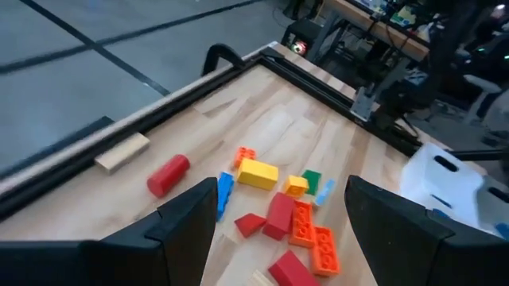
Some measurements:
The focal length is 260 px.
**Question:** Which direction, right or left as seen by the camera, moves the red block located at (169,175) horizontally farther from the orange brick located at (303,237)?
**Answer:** left

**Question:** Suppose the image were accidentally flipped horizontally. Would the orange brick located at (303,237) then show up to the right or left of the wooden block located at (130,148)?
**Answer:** left

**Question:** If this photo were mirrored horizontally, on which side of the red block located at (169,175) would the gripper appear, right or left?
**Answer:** left

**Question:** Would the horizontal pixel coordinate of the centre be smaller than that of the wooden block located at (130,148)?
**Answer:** no

